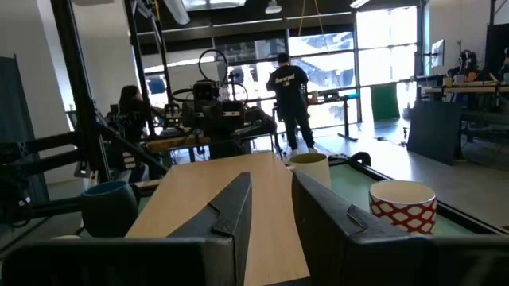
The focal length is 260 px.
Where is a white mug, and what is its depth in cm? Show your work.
Position in the image: (310, 163)
Endpoints: (294, 155), (329, 172)
Size in the image = sqrt((329 - 294)^2 + (172 - 155)^2) = 39 px
Real size ≈ 9.3 cm
Depth = focal length * real size / size in the image = 260 * 9.3 / 39 = 62.0 cm
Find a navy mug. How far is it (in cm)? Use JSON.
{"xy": [110, 203], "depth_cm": 53.5}
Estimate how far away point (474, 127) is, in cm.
228.9
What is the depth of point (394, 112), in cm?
354.0
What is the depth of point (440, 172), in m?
2.169
